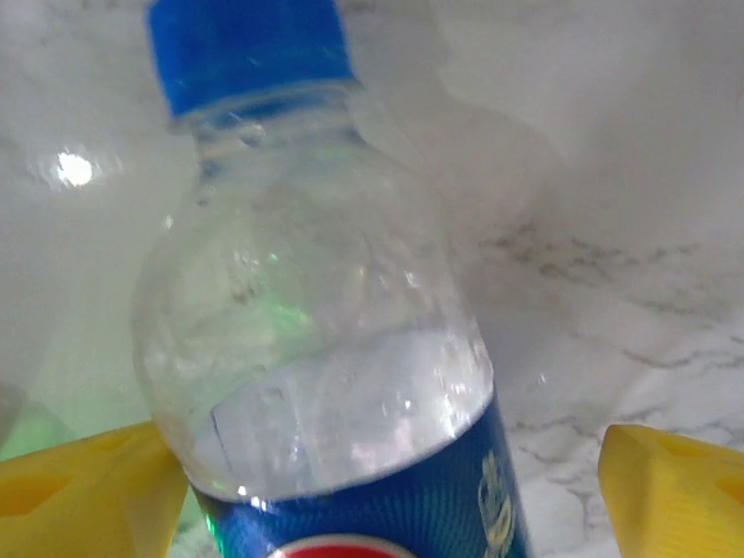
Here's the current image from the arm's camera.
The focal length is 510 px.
With the blue-labelled bottle seen at x=313, y=368 as the fixed target, is the adjoining blue label seen at x=397, y=526 moved down or up in the image?
Options: up | down
up
Is the gripper to the left or right of the blue-labelled bottle seen at x=313, y=368 in the image?
Options: left | right
right
